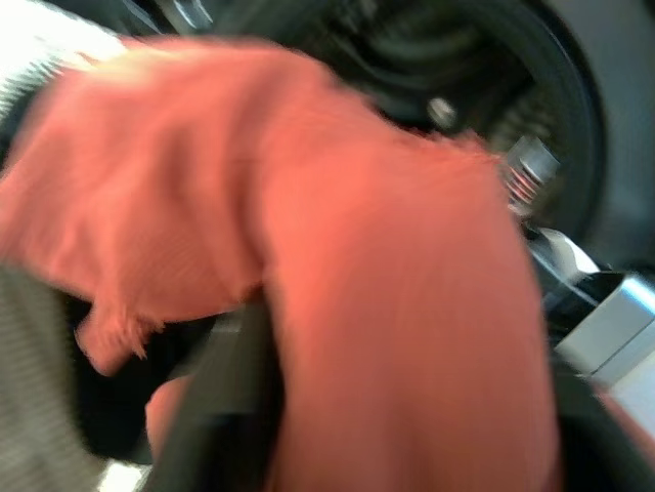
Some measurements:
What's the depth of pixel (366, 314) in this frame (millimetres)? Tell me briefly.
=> Close to 80 millimetres.
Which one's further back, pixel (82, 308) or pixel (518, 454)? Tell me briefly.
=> Pixel (82, 308), I'd say.
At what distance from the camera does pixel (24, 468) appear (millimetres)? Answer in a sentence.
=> Pixel (24, 468) sits about 198 millimetres away.
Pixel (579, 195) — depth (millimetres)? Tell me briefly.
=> 294 millimetres, roughly.
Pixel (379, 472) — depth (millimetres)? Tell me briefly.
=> Depth: 72 millimetres.
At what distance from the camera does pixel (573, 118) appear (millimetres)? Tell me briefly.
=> 274 millimetres from the camera.
